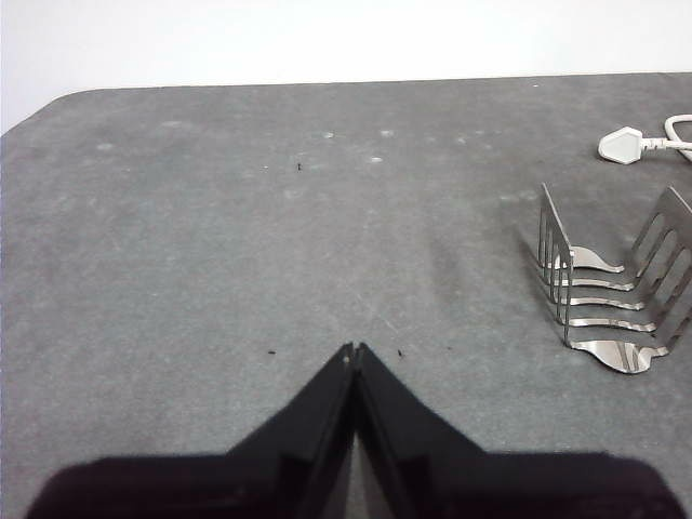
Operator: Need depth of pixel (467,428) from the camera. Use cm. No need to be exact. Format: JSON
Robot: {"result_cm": 24}
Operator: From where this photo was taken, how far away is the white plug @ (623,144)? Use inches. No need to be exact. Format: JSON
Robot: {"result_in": 19}
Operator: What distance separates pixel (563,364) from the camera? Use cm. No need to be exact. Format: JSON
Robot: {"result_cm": 27}
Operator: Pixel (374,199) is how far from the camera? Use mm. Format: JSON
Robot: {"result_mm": 426}
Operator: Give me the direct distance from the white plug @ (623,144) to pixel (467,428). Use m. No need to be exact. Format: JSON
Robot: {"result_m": 0.36}
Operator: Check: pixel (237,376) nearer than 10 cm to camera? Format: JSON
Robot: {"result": false}
